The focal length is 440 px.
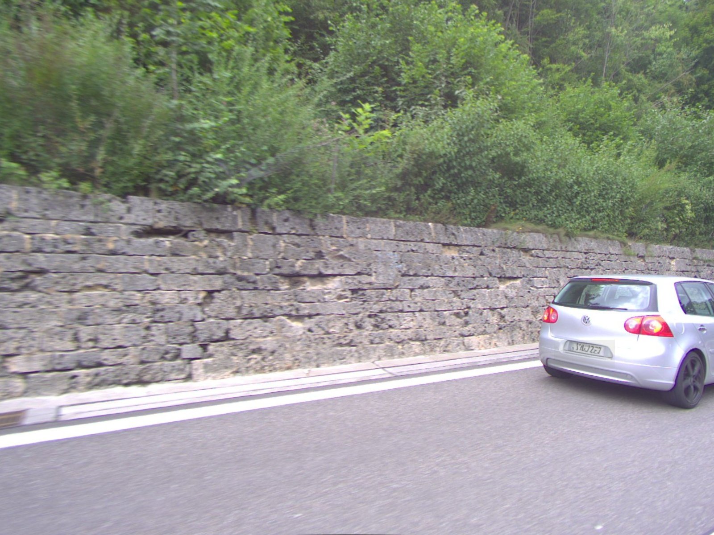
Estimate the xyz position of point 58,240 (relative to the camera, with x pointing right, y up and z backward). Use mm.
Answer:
(-3414, 294, -4994)

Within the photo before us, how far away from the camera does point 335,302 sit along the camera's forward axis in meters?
6.64

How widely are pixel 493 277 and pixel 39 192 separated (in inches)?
291

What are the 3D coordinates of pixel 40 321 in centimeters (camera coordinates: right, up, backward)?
(-343, -56, -473)

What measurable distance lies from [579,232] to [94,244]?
10.2 metres

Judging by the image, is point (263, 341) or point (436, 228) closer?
point (263, 341)

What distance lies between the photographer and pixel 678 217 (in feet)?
45.5

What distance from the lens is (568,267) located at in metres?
10.2

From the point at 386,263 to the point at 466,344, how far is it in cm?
206

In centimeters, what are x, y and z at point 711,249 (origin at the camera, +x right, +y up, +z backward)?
(1180, 56, -1471)

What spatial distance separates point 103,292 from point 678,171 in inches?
652

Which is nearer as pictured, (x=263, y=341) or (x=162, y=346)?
(x=162, y=346)

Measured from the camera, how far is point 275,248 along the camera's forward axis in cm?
639

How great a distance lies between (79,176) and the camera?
5.72 meters

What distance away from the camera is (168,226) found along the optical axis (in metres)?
5.74

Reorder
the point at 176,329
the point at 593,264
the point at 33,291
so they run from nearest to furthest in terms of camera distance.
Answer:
1. the point at 33,291
2. the point at 176,329
3. the point at 593,264

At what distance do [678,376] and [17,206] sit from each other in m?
7.56

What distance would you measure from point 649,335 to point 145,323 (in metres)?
5.70

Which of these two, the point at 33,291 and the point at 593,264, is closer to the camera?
the point at 33,291

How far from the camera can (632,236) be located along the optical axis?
12521 mm

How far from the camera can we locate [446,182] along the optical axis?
839cm

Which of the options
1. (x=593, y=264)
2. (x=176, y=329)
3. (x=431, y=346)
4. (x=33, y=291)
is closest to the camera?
(x=33, y=291)

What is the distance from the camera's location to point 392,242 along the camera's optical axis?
7.53 metres
